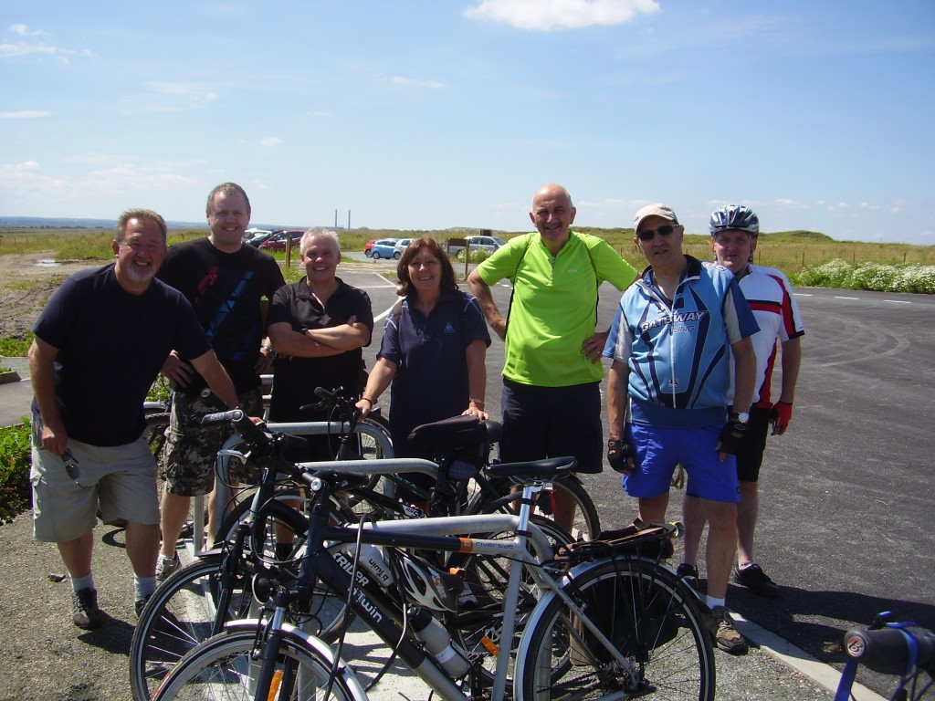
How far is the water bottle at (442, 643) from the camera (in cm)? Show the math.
Opposite edges: (409, 608), (465, 674)
True size ~ 31.6 cm
Size in the image = sqrt((465 - 409)**2 + (674 - 608)**2) = 87 px
Focal length ~ 790 px
Depth = focal length * true size / size in the image = 790 * 31.6 / 87 = 286.9 cm
